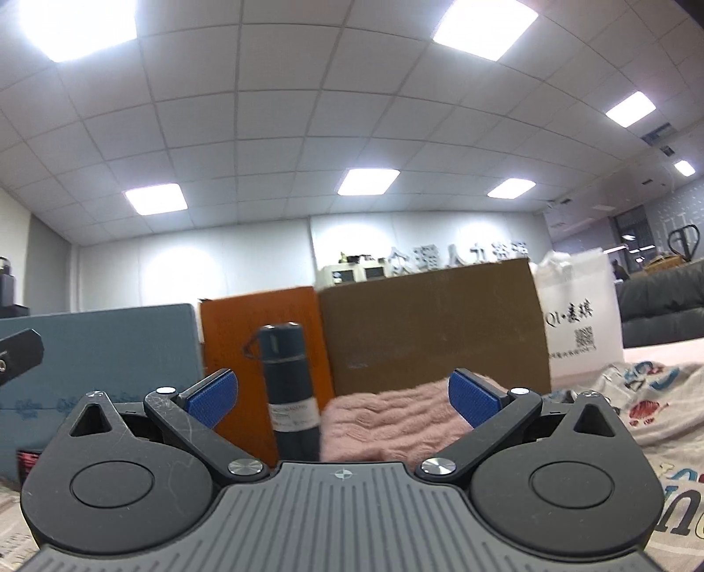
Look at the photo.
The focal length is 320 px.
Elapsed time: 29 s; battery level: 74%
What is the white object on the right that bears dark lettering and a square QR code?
It appears to be a white bag.
I need to know: is the white bag @ (580, 325) nearer the camera than the orange box @ (237, 334) is? (yes/no)
no
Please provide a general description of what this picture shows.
The picture shows a gripper with two dark jaws in front of a dark bottle, a pink textured cloth, several upright boxes or panels and a white bag, in a room with a tiled ceiling and bright square lights.
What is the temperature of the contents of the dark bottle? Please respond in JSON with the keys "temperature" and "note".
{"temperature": null, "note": "The temperature of the contents cannot be determined from the photo."}
need distance the white bag @ (580, 325) to the point at (414, 312)
In centimetres, please.
39.0 centimetres
Find the depth of the point at (531, 240). In centimetres, please.
499.4 centimetres
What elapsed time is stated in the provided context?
The stated elapsed time is 29 s.
